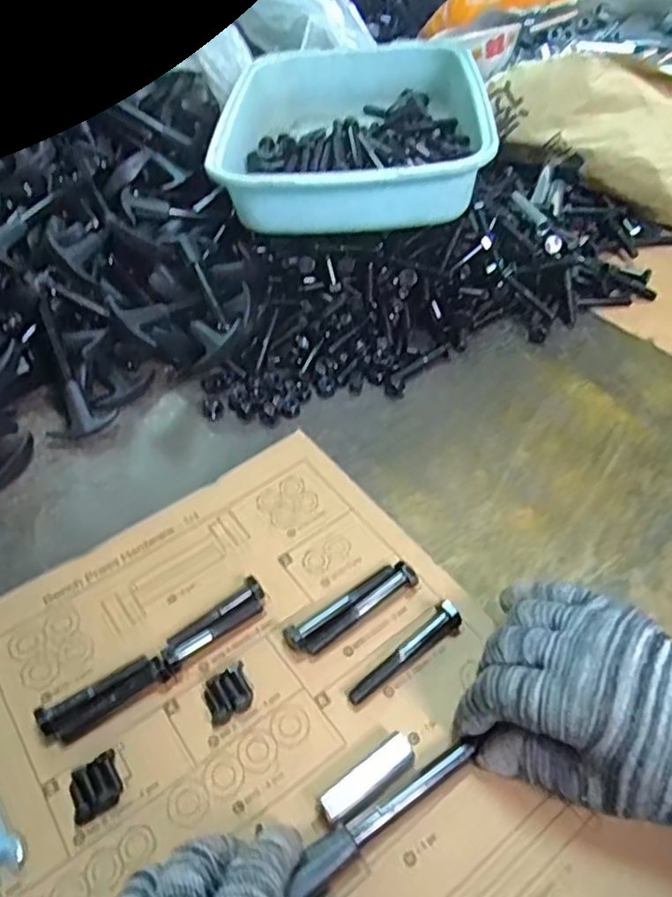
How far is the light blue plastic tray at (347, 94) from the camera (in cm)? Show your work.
Opposite edges: (204, 157), (498, 134)
Physical size ≈ 27.7 cm
Apparent size = √((498 - 204)² + (157 - 134)²) = 295 px
Focal length ≈ 650 px
Distance = focal length · physical size / apparent size = 650 · 27.7 / 295 = 61.0 cm
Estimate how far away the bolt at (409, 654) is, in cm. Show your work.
Opposite edges: (355, 706), (456, 608)
Physical size ≈ 7.7 cm
Apparent size = √((456 - 355)² + (706 - 608)²) = 141 px
Distance = focal length · physical size / apparent size = 650 · 7.7 / 141 = 35.5 cm
